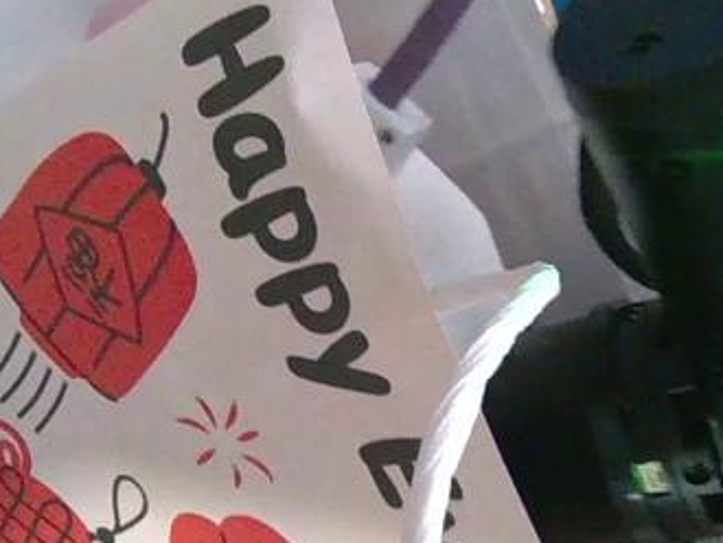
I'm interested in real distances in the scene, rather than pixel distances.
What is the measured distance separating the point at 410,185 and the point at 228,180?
0.302 ft

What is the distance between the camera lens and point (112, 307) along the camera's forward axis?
15.1 cm

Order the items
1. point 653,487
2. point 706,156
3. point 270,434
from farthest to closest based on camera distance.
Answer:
point 653,487, point 270,434, point 706,156

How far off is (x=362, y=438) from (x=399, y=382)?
0.01 meters

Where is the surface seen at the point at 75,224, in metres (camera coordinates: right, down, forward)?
(-0.048, -0.008, 0.148)

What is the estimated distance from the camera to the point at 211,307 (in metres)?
0.14

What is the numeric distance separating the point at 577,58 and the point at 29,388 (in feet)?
0.38

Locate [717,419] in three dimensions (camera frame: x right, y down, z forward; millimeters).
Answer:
(69, 29, 163)

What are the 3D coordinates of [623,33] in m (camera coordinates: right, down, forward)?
(0.039, -0.035, 0.131)

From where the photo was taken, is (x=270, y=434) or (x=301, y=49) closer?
(x=301, y=49)

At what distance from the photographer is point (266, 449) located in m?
0.15

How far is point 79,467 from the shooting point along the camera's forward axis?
0.17 meters

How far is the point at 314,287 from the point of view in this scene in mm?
132

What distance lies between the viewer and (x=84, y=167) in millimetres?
143

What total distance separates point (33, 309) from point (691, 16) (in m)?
0.12

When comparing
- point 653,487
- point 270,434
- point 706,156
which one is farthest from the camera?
point 653,487

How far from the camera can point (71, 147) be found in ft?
0.47

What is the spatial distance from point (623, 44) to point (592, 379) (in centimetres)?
7.6

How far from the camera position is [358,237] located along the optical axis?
12.6 centimetres

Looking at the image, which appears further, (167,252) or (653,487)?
(653,487)

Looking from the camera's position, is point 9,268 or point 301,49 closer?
point 301,49

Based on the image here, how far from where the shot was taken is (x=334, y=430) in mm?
138

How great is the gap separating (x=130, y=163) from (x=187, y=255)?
0.66 inches
